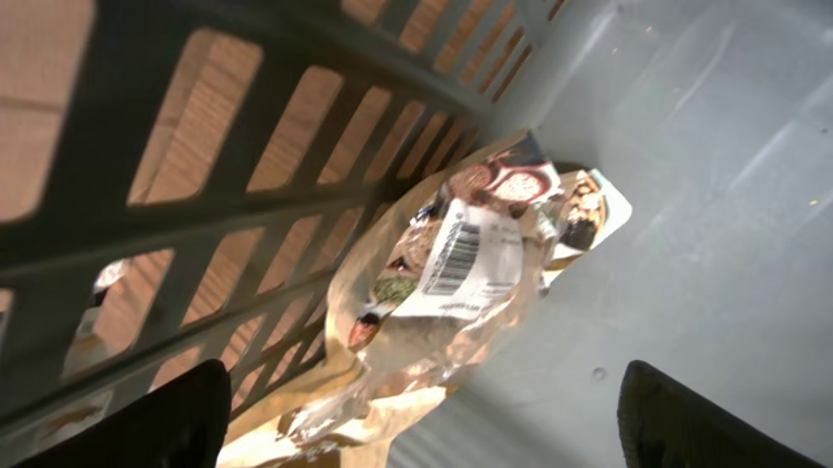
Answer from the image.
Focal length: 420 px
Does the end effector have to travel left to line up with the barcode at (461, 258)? No
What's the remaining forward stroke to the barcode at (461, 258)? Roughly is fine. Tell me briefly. The approach-axis offset between the TCP and the barcode at (461, 258) is 4 centimeters.
